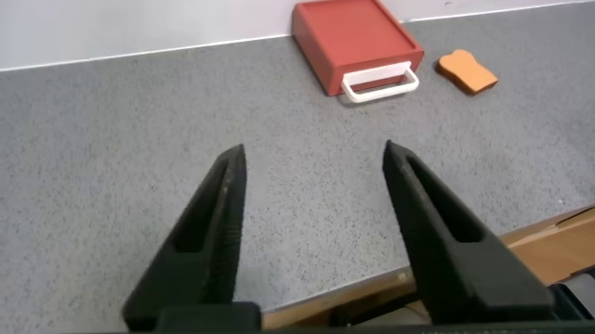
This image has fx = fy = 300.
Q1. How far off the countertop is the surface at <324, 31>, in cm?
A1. approximately 7.2 centimetres

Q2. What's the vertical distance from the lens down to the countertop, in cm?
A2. approximately 42.5 centimetres

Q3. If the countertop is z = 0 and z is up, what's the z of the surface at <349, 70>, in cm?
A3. approximately 6.3 centimetres

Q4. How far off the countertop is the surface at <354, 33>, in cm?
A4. approximately 7.0 centimetres

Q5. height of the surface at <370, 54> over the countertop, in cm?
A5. approximately 7.4 centimetres

